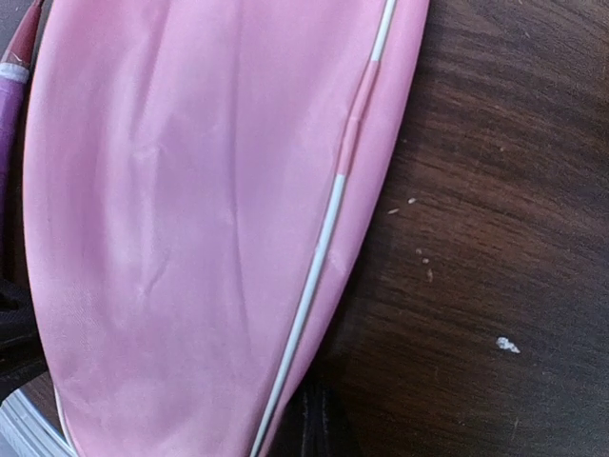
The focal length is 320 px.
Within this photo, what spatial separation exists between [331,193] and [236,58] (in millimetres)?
52

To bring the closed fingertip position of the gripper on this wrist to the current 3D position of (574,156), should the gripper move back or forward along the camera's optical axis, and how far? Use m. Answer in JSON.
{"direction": "back", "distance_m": 0.022}

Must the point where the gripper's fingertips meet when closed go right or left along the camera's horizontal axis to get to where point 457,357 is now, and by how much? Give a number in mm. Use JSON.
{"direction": "right", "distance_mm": 42}

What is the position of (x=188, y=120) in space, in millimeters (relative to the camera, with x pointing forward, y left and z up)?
(95, 39, 34)

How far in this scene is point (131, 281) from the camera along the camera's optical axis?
4.14 inches

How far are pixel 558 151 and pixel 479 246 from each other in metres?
0.038

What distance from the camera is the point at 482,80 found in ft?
0.252

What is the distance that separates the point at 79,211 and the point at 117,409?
3.63 inches

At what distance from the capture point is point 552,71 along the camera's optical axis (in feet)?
0.230

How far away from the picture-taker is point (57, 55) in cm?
12.0

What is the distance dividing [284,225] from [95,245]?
84 millimetres

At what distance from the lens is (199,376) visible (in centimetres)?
9.9

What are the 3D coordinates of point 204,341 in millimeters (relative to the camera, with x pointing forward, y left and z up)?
(97, 34, -37)

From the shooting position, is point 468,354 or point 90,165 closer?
point 468,354

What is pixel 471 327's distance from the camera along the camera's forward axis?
0.081 metres

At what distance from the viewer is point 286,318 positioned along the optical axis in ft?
0.286

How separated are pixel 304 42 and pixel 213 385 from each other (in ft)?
0.367

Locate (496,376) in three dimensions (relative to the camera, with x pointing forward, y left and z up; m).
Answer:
(0.079, -0.057, -0.045)

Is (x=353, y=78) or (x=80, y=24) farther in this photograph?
(x=80, y=24)

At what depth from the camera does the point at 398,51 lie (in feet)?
0.249

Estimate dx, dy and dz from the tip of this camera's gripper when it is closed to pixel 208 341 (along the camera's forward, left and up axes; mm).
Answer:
(4, 34, 18)

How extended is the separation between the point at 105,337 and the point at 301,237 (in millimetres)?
100

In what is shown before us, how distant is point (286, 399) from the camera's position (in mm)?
88

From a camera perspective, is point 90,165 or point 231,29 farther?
point 90,165

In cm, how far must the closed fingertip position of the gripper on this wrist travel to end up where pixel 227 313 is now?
3.9
